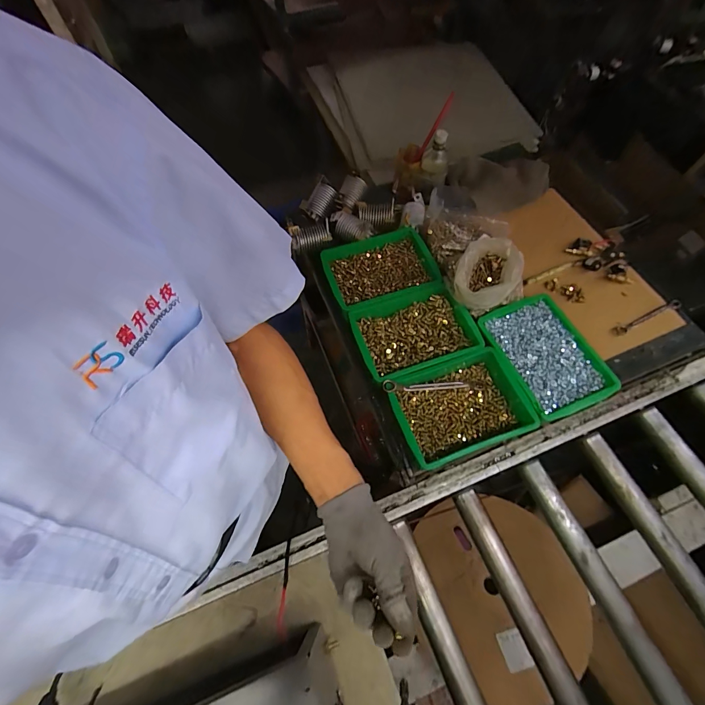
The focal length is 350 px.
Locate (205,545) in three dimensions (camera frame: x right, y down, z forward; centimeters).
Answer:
(-13.9, 18.2, 33.2)

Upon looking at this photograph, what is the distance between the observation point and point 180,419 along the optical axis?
9.67 inches

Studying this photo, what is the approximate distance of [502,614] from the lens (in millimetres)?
747

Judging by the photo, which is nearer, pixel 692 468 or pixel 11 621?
pixel 11 621

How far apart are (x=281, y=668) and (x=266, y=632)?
0.576 ft

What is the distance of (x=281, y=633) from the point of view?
1.857 feet

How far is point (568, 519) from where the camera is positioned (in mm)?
666

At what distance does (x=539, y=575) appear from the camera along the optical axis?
81.7 cm

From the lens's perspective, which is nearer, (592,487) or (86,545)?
(86,545)

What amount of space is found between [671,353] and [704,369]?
3.18 inches

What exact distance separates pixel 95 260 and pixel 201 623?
25.39 inches

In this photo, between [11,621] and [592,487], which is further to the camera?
[592,487]

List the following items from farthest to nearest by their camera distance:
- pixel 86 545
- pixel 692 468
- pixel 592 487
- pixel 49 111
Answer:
pixel 592 487, pixel 692 468, pixel 86 545, pixel 49 111

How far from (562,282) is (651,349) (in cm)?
24.2

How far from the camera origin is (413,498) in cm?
66.6

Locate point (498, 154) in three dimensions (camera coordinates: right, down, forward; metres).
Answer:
(0.436, -0.591, 1.049)

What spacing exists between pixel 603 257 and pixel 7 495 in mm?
1132

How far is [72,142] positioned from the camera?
16.7 cm

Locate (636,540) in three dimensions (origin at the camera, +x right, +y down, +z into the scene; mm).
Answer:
(652, 431, 807)

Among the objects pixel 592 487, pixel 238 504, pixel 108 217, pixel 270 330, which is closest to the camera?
pixel 108 217

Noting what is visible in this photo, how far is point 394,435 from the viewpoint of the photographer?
699 millimetres

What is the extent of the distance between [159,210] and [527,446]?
73.7 cm

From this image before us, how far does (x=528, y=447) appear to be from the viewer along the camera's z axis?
28.00 inches
